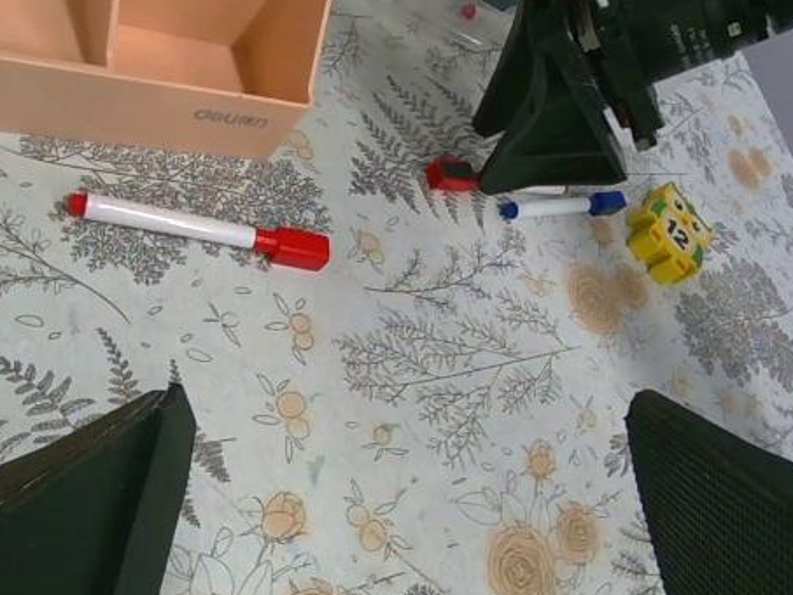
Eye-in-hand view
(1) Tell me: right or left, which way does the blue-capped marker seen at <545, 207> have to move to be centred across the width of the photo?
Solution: left
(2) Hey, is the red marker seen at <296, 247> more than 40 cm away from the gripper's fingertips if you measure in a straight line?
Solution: No
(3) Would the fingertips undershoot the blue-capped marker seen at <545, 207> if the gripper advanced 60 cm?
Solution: No
